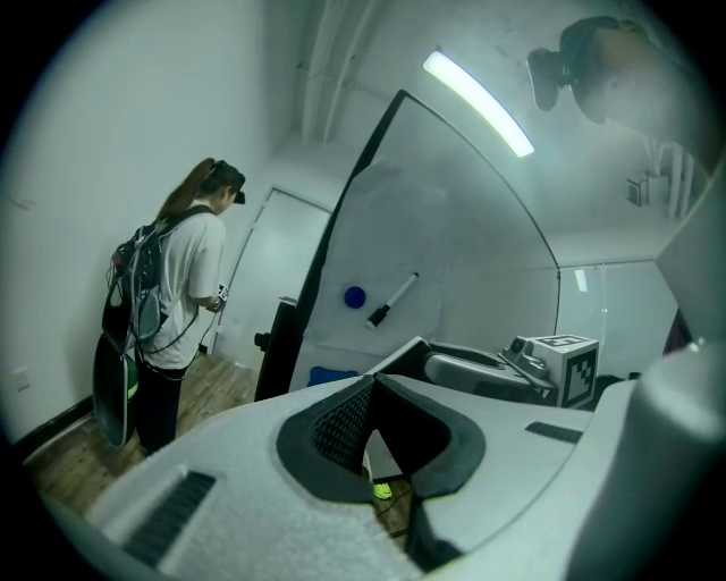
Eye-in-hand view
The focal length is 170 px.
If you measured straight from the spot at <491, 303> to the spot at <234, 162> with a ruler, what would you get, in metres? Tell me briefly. It's about 2.38 metres.
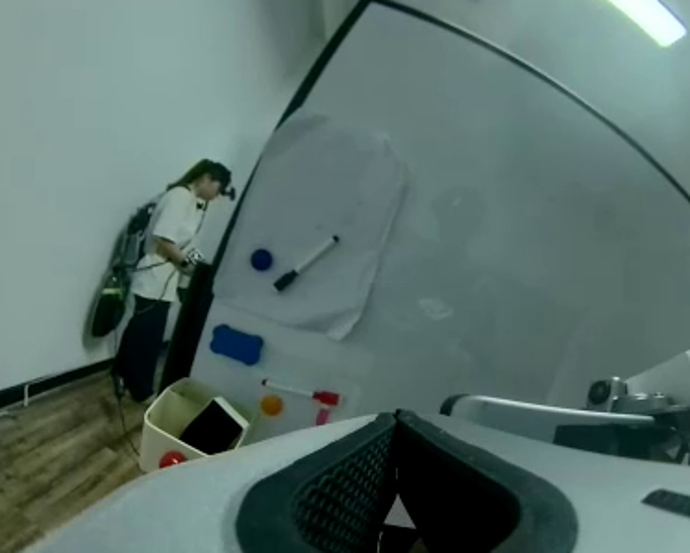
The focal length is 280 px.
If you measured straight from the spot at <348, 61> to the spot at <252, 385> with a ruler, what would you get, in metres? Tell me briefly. It's about 0.53 metres.
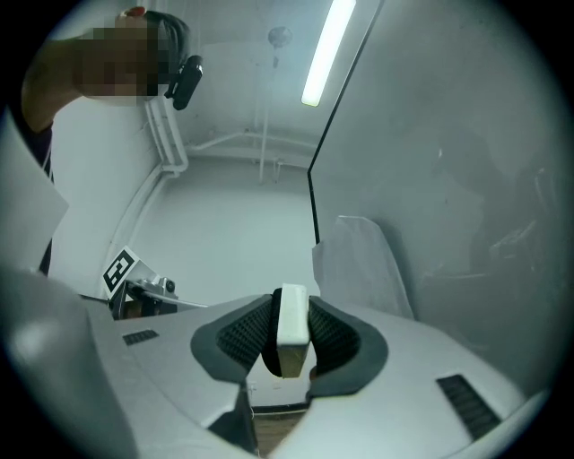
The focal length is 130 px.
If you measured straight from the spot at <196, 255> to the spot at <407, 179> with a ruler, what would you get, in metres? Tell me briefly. It's about 1.77 metres.
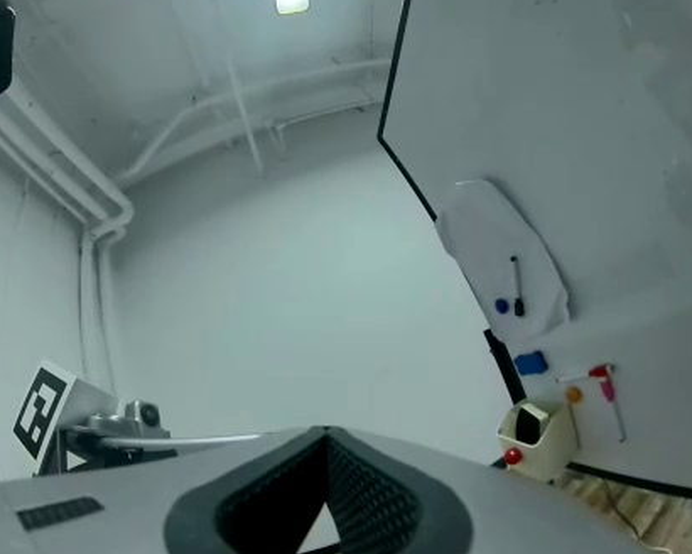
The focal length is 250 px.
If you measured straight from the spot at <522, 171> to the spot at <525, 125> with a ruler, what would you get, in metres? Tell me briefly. It's about 0.07 metres.
